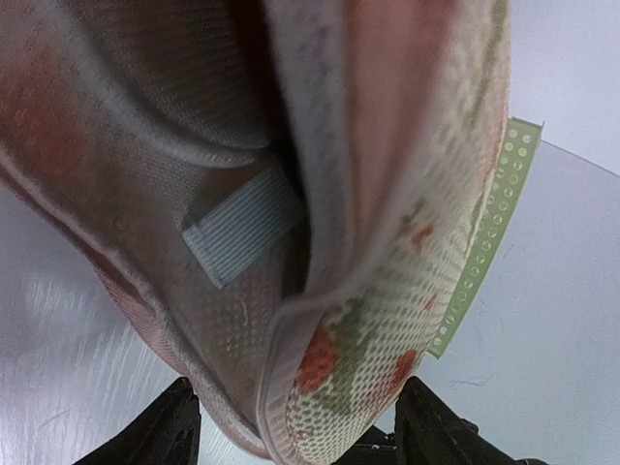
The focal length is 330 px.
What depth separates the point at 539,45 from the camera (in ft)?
1.321

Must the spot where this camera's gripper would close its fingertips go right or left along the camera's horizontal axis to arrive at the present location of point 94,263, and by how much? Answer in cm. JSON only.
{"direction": "left", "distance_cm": 5.6}

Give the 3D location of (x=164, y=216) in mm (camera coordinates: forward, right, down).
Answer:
(78, -35, -3)

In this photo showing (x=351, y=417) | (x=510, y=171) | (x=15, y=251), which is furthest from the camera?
(x=510, y=171)

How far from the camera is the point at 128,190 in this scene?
72mm

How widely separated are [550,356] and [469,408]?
9.08 inches

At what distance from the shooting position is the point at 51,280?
72 mm

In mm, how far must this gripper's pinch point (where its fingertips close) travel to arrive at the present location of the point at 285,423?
15

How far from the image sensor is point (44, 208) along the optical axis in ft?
0.209

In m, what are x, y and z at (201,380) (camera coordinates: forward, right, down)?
(0.084, -0.028, 0.043)

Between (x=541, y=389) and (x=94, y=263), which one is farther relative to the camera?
(x=541, y=389)

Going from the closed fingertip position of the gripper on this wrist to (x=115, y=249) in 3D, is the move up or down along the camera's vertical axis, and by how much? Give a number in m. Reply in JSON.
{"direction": "up", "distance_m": 0.047}

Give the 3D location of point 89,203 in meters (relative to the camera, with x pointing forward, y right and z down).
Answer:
(0.067, -0.050, -0.006)

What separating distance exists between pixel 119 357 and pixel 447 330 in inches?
12.77

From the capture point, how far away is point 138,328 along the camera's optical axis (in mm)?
94

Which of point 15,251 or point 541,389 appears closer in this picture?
point 15,251

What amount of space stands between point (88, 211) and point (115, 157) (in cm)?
1.4

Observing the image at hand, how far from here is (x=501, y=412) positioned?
60.0 cm

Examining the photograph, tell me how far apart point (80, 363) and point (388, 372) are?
0.327 feet

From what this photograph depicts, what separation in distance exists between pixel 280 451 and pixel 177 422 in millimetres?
35

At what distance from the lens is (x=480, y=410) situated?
627mm

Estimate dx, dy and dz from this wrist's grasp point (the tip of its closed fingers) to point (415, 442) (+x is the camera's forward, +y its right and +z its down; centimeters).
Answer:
(-2.5, 3.0, 0.2)

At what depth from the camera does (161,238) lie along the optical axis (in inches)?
3.10

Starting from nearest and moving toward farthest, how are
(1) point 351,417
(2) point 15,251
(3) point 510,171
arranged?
(2) point 15,251, (1) point 351,417, (3) point 510,171

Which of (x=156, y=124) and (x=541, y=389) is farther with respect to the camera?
(x=541, y=389)

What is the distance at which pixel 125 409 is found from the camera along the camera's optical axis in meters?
0.111

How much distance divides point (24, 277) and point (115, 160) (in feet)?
0.135
